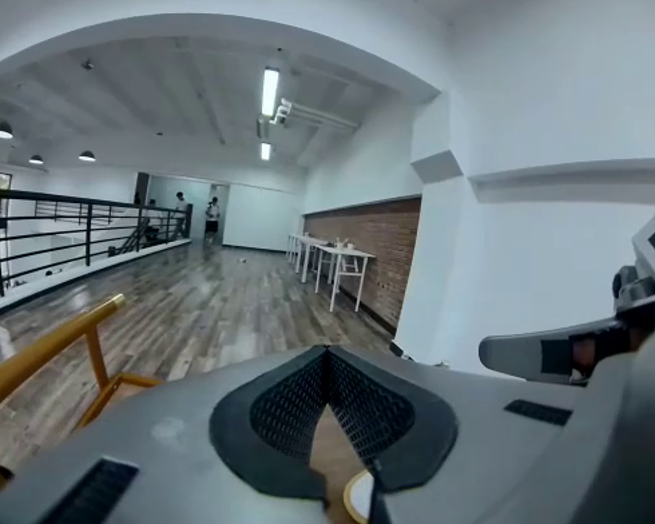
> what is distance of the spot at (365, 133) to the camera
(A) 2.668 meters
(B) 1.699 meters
A
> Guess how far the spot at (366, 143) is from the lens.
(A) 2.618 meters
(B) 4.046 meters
A
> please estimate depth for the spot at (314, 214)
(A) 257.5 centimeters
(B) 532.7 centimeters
B
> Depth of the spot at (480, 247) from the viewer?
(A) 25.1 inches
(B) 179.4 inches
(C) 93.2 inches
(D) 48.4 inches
D
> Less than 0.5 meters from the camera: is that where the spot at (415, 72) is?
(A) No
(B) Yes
A
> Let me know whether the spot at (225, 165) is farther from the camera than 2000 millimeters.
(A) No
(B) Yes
B
